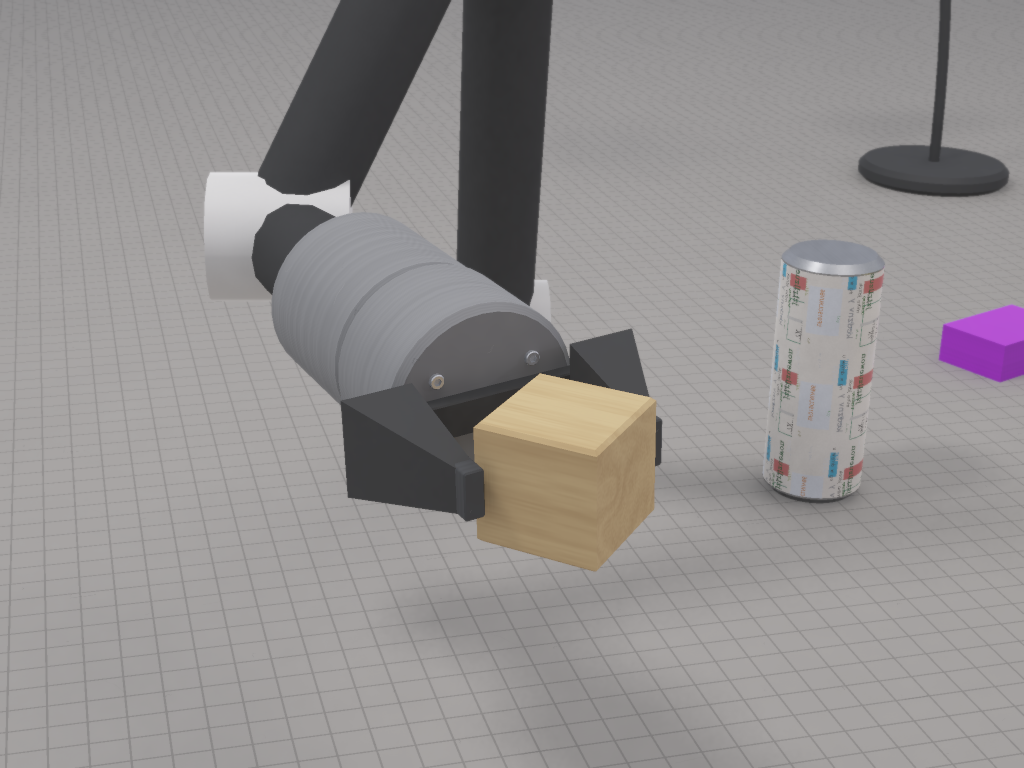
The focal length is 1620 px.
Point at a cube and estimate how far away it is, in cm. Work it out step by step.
Pixel: (566, 470)
Edge pixels: (544, 557), (581, 383)
Apparent size = sqrt((581 - 544)^2 + (557 - 383)^2) = 178 px
Physical size ≈ 5.3 cm
Depth = focal length * physical size / apparent size = 1620 * 5.3 / 178 = 48.2 cm
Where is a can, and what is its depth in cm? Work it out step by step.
Pixel: (822, 369)
Edge pixels: (811, 502), (835, 240)
Apparent size = sqrt((835 - 811)^2 + (502 - 240)^2) = 263 px
Physical size ≈ 14.0 cm
Depth = focal length * physical size / apparent size = 1620 * 14.0 / 263 = 86.2 cm
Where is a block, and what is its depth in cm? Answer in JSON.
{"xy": [987, 343], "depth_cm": 104.4}
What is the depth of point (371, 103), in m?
0.64
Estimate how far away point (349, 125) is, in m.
0.64
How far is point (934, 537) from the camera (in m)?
0.83
